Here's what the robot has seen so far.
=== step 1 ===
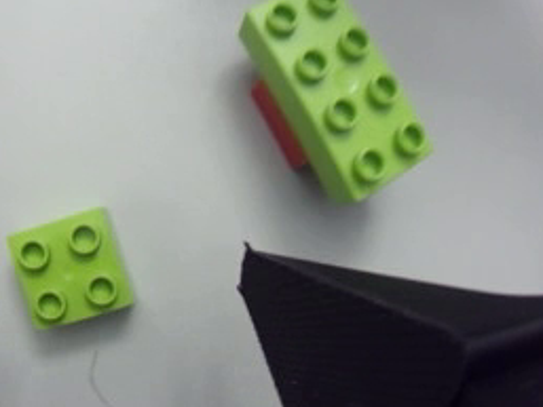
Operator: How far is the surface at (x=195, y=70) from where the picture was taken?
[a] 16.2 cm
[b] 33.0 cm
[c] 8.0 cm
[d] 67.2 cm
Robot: a
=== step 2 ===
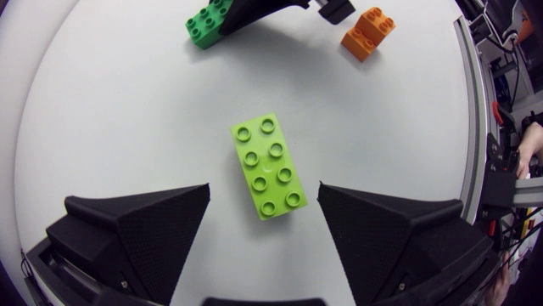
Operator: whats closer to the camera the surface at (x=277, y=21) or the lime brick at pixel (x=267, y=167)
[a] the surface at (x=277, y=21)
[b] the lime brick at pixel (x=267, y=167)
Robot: b
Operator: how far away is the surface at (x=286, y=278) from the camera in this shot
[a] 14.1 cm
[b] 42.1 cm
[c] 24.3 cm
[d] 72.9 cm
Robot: a
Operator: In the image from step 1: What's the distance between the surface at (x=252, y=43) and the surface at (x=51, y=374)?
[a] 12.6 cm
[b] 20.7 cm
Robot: a
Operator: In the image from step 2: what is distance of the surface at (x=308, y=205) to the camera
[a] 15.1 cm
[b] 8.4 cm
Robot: a
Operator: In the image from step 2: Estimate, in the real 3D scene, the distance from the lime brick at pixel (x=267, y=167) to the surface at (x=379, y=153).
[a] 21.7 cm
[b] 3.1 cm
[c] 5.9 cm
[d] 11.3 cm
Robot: d
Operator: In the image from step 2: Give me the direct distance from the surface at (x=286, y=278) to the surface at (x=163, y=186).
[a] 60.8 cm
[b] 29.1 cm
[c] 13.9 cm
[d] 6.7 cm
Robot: c
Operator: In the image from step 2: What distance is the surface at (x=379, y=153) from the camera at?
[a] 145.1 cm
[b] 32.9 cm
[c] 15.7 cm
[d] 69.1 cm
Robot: c
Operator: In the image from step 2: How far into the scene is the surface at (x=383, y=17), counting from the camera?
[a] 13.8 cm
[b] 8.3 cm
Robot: a
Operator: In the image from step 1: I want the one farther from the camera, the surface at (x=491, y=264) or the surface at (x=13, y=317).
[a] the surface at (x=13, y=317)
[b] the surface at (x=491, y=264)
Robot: b
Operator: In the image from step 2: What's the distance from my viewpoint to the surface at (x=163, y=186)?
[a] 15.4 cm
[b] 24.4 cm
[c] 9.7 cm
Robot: a
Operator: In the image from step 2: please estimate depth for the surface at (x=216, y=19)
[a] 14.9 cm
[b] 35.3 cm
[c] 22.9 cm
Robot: a
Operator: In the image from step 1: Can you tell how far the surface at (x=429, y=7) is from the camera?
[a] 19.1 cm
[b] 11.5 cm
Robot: a
